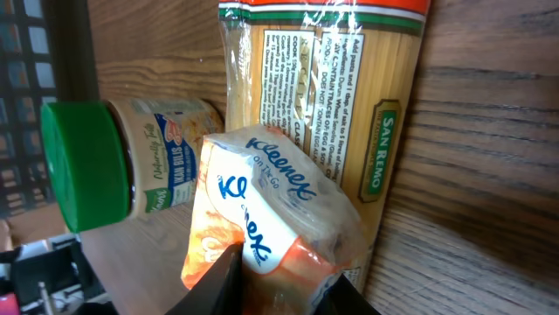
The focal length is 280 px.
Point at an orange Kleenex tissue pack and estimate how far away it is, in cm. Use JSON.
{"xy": [271, 206], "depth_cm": 7.4}
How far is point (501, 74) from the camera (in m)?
0.080
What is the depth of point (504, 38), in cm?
7.9
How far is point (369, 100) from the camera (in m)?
0.082
